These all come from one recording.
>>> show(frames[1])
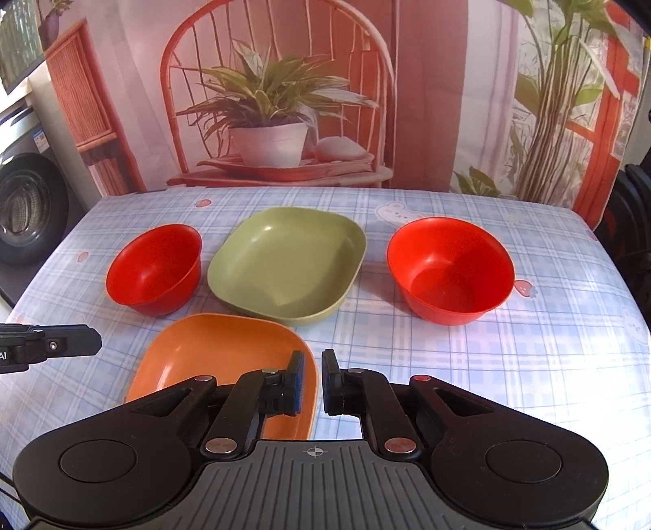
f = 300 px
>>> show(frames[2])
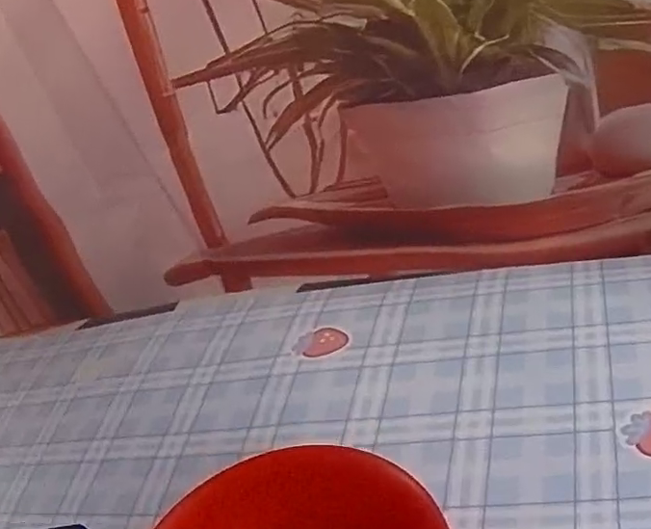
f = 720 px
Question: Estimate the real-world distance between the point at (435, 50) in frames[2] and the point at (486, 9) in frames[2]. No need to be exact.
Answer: 40 mm

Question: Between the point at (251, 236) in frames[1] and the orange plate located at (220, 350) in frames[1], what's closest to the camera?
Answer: the orange plate located at (220, 350) in frames[1]

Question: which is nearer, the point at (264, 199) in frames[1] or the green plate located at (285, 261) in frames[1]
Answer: the green plate located at (285, 261) in frames[1]

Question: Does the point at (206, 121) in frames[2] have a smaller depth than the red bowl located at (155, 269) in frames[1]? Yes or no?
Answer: no

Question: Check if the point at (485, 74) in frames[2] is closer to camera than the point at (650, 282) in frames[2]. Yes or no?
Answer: no

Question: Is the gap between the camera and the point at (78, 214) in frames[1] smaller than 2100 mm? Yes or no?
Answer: yes

